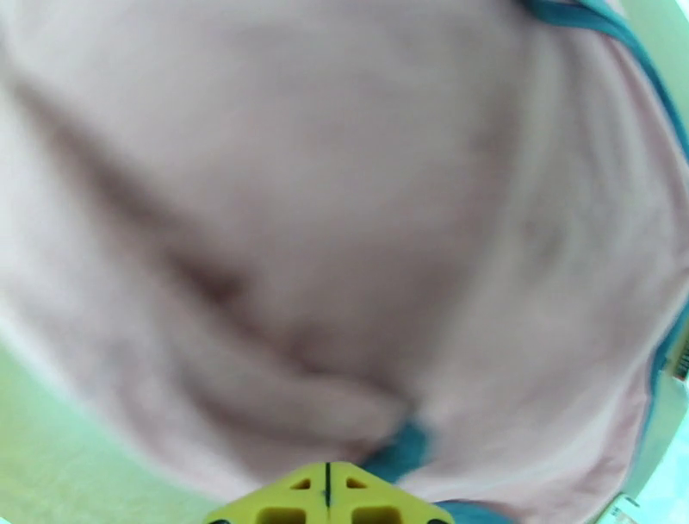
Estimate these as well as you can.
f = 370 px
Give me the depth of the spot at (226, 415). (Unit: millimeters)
About 107 mm

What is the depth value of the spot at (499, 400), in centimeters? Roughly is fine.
About 14 cm

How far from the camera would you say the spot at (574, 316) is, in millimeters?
About 137 mm

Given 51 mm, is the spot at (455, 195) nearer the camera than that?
No

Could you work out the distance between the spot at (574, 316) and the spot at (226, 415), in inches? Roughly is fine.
About 6 in

